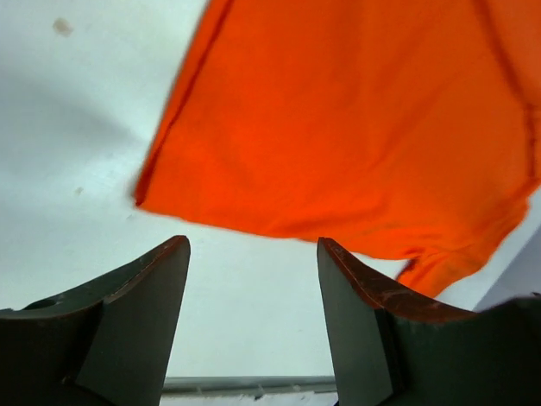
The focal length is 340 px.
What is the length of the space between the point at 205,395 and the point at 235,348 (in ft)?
0.199

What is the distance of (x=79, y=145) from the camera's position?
17.4 centimetres

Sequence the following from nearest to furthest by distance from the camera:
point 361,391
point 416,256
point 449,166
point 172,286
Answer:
1. point 361,391
2. point 172,286
3. point 449,166
4. point 416,256

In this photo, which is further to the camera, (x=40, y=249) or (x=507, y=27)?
(x=507, y=27)

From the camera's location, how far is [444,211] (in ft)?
1.418

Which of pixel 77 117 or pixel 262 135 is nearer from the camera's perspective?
pixel 77 117

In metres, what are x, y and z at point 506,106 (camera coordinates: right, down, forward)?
(0.271, -0.110, 0.390)

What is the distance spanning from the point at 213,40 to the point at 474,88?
0.281 m

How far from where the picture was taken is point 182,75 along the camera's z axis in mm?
185

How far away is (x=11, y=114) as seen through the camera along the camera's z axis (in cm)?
15.2

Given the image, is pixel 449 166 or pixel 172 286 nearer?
pixel 172 286

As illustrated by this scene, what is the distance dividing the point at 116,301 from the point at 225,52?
6.19 inches

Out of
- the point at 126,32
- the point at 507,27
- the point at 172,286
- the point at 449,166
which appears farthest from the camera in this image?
the point at 449,166

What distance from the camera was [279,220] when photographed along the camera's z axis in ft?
0.915

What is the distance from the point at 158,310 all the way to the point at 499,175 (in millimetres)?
512

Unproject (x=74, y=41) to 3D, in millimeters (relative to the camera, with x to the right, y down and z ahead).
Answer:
(-90, -74, 153)

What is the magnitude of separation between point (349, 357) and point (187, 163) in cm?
15.5

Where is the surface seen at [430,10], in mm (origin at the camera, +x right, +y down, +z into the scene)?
(121, -145, 256)

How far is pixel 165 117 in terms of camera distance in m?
0.190

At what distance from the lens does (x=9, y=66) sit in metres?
0.144

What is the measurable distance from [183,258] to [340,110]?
0.175m

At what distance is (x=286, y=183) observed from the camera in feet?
0.862

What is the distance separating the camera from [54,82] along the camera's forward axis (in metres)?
0.156
